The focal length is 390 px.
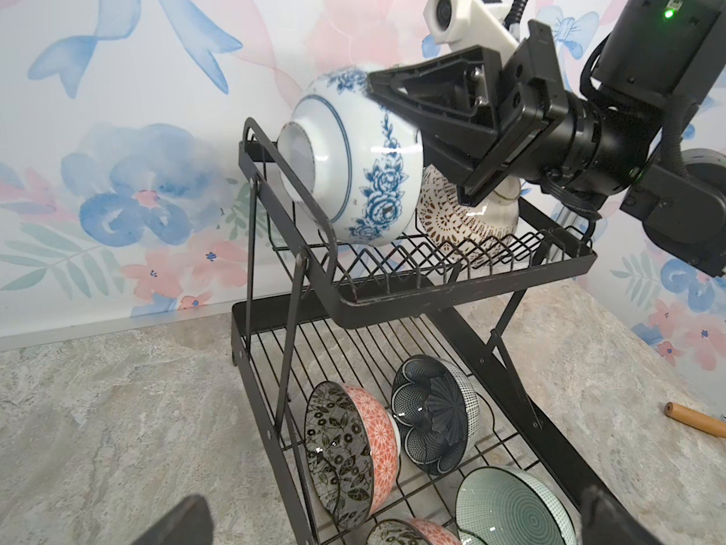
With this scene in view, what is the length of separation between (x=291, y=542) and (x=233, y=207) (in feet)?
1.152

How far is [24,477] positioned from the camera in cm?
34.7

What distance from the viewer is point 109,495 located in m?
0.347

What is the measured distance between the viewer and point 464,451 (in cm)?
34.9

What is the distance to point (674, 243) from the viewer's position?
0.240 m

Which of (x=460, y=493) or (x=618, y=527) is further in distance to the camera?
(x=460, y=493)

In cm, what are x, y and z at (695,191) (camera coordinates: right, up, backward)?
(20.5, 4.7, -22.2)

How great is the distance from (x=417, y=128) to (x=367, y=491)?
279mm

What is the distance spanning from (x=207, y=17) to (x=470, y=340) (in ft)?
1.438

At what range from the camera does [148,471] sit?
1.201 feet

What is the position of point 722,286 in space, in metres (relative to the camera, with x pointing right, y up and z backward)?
(0.637, -0.024, -0.627)

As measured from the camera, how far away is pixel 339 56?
45.9cm

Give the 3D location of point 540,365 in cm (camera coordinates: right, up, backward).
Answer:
(27.9, -13.7, -57.6)

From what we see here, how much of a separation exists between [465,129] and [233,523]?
35.5cm

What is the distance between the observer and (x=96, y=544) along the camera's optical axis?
0.319 metres

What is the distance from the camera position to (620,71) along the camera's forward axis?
0.766 feet

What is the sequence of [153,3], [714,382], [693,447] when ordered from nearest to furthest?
[153,3], [693,447], [714,382]

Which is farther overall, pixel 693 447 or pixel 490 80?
pixel 693 447

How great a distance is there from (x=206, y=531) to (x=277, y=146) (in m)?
0.221

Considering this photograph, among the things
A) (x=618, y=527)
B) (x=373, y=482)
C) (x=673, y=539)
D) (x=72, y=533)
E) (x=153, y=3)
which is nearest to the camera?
(x=618, y=527)

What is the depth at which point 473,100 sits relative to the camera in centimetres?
23.8

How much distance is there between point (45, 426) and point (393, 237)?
0.367 m

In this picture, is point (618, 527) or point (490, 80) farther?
point (490, 80)
